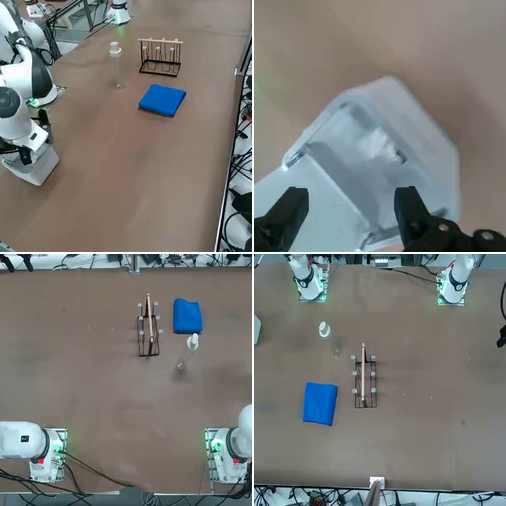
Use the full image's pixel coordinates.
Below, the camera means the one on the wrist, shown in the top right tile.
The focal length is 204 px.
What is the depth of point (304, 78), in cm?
32.9
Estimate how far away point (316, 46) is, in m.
0.300
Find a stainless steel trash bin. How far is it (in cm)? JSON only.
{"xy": [422, 136], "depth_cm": 20.3}
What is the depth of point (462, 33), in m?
0.221
